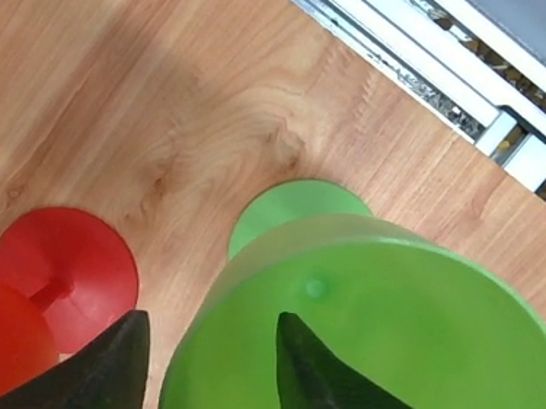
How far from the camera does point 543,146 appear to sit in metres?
0.29

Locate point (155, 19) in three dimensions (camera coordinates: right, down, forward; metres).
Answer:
(-0.053, -0.082, 0.258)

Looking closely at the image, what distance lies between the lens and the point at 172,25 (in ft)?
0.85

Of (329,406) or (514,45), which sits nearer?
(329,406)

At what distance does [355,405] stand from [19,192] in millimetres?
229

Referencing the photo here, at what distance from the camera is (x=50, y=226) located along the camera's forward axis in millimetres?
267

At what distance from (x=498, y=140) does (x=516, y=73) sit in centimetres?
5.1

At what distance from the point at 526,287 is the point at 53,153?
9.28 inches

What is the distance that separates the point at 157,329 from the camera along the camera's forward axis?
0.911 ft

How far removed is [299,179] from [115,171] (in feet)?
0.28

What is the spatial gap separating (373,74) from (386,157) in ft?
0.12

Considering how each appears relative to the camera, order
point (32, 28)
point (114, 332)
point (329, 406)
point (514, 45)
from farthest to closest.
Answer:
point (514, 45) → point (32, 28) → point (114, 332) → point (329, 406)

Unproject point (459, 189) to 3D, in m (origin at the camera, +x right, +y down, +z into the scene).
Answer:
(0.087, -0.006, 0.272)

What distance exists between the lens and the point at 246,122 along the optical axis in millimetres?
265

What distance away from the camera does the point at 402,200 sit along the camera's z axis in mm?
271

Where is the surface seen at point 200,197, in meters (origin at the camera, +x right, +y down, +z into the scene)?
(-0.035, -0.003, 0.269)

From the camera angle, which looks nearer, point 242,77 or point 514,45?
point 242,77

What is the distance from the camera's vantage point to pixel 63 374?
95 millimetres

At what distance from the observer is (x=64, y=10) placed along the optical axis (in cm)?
25.6

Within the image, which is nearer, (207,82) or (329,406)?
(329,406)

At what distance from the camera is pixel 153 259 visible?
27.3cm

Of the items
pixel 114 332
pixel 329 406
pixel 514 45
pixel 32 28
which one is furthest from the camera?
pixel 514 45

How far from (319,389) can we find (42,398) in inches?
1.75
